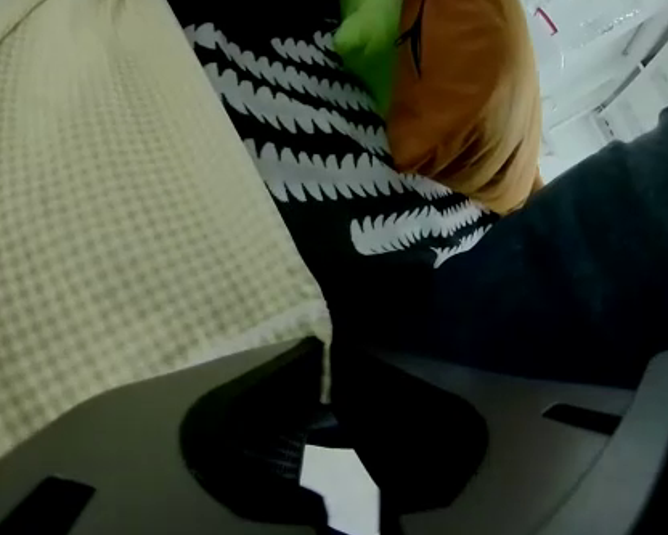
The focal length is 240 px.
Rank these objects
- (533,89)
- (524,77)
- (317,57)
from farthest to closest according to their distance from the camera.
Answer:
(317,57) > (533,89) > (524,77)

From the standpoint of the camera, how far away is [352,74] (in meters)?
0.260

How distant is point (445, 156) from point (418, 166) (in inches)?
0.82

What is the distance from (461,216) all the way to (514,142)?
17.9 cm

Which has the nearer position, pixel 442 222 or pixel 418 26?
pixel 418 26

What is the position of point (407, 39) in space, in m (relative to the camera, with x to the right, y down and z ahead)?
(0.060, -0.170, 0.131)

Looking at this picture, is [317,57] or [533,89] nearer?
[533,89]

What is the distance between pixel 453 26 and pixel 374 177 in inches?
6.00

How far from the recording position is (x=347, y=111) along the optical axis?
24.6 centimetres

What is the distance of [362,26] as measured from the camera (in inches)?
7.26

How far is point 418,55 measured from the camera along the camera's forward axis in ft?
0.424

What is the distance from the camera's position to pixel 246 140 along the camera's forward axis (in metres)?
0.143

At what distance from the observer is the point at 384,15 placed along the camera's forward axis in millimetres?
186

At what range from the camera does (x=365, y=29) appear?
0.186 m

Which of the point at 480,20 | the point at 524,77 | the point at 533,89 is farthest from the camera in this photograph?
the point at 533,89

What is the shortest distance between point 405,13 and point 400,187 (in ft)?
0.579

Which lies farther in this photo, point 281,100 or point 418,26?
point 281,100

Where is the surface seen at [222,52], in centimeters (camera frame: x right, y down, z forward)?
(-8.9, -16.7, 13.2)

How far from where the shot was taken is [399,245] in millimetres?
245

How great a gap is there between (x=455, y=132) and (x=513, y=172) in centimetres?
16.1

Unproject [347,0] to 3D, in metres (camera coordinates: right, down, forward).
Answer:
(0.025, -0.363, 0.211)

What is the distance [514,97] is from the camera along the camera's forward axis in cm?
14.3

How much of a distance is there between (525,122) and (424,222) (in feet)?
0.521
